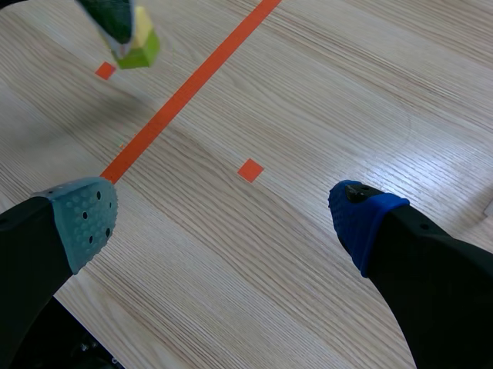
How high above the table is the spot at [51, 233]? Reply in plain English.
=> Measured up from the table, the spot at [51, 233] is at 20.6 centimetres.
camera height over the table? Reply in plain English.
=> The camera is 28.7 centimetres above the table.
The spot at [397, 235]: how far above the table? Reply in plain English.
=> The spot at [397, 235] is 20.1 centimetres above the table.
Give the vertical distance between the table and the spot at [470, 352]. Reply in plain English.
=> The spot at [470, 352] is 21.6 centimetres above the table.
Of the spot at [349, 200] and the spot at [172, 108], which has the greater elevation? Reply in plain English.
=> The one that's higher is the spot at [349, 200].
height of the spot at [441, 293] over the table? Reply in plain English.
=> The spot at [441, 293] is 21.3 centimetres above the table.
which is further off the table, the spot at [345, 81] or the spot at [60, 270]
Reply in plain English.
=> Of the spot at [345, 81] and the spot at [60, 270], the spot at [60, 270] is higher.
